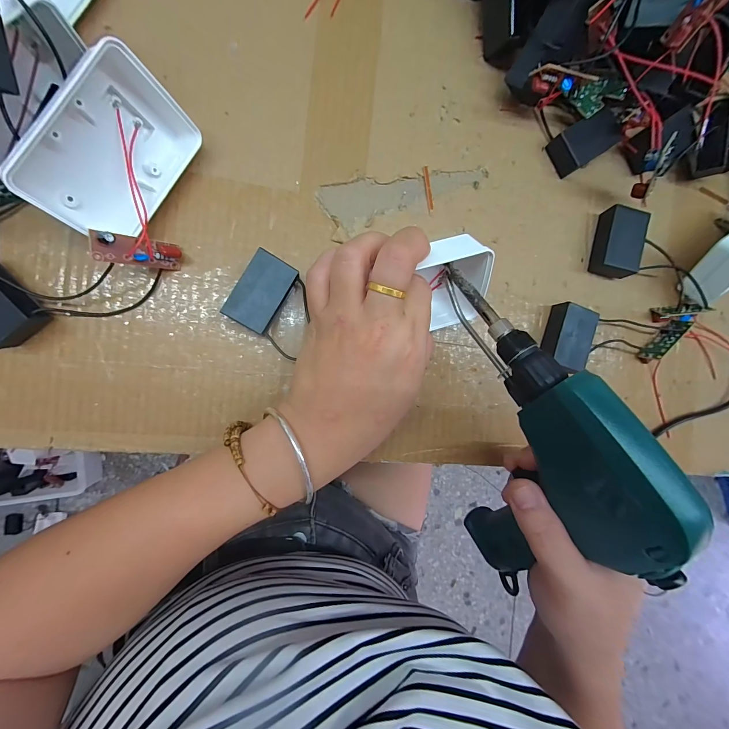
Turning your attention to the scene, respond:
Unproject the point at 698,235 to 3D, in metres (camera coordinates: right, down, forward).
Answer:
(0.289, -0.112, 0.276)

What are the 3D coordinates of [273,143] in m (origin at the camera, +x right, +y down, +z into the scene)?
(-0.062, -0.150, 0.217)

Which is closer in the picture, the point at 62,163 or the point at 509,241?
the point at 62,163

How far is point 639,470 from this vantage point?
0.432ft

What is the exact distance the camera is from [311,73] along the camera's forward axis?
0.726 ft

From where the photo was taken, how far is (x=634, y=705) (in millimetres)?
1275

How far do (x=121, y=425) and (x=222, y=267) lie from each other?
0.118 m

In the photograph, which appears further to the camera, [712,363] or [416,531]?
[416,531]

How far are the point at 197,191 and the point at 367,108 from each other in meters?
0.132

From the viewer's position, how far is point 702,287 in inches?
9.81

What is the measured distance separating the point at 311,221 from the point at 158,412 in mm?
161

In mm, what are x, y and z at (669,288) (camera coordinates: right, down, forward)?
(257, -64, 269)

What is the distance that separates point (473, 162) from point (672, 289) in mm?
199

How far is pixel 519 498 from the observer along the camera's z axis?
18.0cm

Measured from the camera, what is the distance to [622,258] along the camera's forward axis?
0.803ft

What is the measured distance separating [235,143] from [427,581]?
4.149 feet

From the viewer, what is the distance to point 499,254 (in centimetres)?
24.5

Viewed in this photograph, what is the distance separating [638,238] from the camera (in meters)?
0.244

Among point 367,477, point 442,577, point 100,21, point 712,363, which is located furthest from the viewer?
point 442,577

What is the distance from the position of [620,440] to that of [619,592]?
0.092m

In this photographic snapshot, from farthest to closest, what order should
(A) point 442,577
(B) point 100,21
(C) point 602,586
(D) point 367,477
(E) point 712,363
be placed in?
(A) point 442,577
(D) point 367,477
(E) point 712,363
(B) point 100,21
(C) point 602,586

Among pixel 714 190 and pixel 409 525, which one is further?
pixel 409 525

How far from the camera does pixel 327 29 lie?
0.223 meters
